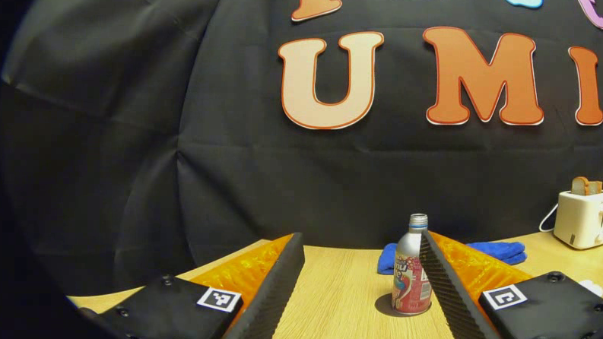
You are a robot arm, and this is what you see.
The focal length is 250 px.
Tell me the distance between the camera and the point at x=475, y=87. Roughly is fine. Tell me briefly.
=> Maybe 49 cm.
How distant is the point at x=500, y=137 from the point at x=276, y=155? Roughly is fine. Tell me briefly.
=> Somewhere around 64 cm.
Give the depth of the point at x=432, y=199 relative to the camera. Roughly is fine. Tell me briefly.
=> It's 57 cm away.
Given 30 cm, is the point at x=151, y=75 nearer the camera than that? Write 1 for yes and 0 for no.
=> 0
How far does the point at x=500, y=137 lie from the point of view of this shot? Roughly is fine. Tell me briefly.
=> It's about 48 cm away.
